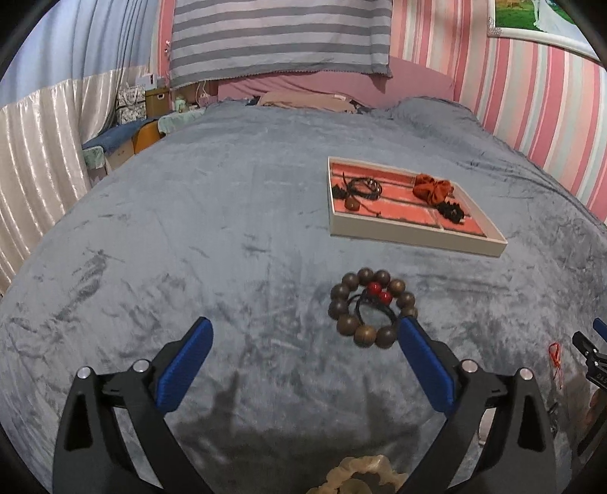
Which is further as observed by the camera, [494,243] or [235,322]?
[494,243]

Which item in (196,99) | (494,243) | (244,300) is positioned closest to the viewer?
(244,300)

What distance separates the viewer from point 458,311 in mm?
227

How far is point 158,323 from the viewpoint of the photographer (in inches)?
7.43

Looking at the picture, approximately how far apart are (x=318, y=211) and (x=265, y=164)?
0.731 ft

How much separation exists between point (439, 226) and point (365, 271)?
22.1 centimetres

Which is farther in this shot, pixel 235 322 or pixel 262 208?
pixel 262 208

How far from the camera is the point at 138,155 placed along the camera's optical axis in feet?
1.895

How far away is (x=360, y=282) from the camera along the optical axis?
24.9 centimetres

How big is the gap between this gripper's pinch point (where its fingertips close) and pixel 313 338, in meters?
0.082

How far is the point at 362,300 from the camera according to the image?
23.5 centimetres

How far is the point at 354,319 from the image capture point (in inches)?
8.02

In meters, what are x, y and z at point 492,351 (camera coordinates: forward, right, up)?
(0.181, 0.213, -0.116)

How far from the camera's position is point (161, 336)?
0.179m

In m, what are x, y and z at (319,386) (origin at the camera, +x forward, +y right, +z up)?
(0.165, 0.012, -0.110)

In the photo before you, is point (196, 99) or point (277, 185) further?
point (196, 99)

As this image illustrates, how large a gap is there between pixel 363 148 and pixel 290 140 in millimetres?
230

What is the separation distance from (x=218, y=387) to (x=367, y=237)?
0.258m

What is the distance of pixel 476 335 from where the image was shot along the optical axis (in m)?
0.199

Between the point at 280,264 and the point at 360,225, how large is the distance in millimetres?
119

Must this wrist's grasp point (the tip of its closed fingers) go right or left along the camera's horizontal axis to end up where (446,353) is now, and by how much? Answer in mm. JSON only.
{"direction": "right", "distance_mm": 56}

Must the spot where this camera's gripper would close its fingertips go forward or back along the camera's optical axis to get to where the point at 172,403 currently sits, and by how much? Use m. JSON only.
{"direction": "back", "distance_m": 0.071}

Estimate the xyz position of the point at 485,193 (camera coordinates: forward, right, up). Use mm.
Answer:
(535, 547, 166)

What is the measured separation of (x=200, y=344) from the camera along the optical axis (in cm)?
9.2

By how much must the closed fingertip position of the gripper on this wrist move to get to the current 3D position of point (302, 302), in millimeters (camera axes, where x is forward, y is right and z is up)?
(99, -1, -18)

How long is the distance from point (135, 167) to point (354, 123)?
0.987 m

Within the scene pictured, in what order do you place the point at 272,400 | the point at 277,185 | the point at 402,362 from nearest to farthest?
the point at 272,400
the point at 402,362
the point at 277,185
